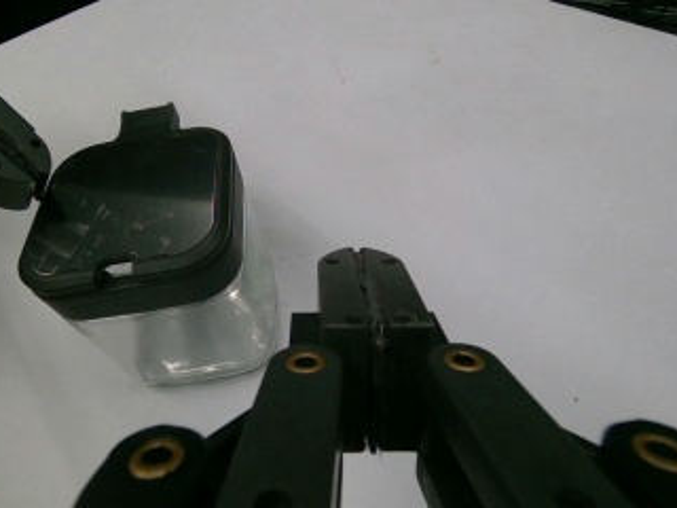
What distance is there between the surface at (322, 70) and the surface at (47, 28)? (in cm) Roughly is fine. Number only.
30

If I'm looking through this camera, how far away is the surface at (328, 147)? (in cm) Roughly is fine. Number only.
30

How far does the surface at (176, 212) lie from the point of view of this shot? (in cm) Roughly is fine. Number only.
15

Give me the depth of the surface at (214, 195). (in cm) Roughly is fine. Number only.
16

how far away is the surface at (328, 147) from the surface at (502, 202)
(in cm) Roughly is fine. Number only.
11

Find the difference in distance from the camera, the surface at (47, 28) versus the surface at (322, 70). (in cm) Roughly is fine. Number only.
9

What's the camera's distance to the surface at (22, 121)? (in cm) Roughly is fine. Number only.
17

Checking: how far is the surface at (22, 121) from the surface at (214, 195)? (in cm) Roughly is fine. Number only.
8

